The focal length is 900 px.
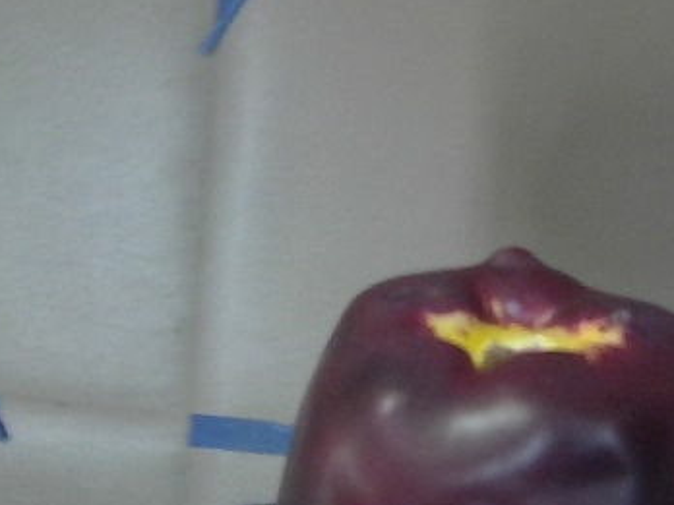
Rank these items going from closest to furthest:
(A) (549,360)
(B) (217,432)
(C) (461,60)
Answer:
(A) (549,360) → (C) (461,60) → (B) (217,432)

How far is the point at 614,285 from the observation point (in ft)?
0.73

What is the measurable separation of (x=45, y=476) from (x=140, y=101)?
0.11 m

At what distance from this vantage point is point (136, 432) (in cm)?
25.2

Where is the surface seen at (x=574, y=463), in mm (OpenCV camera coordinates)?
(35, 31, 131)

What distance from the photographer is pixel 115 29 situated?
8.59 inches

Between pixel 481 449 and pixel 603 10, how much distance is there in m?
0.12

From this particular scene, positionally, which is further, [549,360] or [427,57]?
[427,57]

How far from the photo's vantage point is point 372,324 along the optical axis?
15.8cm

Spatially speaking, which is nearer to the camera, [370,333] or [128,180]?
[370,333]

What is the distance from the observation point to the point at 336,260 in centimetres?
23.0

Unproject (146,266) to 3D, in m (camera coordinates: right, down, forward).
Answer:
(-0.048, 0.003, 0.236)

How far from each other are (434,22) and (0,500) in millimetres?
177

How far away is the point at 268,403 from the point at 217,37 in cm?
9.6

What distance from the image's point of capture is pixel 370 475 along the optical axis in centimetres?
13.7

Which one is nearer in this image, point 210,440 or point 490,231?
point 490,231

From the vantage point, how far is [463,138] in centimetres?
21.6

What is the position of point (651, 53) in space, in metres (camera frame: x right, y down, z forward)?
(0.074, -0.047, 0.204)

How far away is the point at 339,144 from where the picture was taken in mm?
220

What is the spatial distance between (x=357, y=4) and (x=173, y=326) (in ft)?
0.31

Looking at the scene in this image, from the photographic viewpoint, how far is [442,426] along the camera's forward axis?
0.447 feet

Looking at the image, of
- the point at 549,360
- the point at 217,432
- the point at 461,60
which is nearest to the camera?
the point at 549,360

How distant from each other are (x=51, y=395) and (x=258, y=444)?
2.21 inches
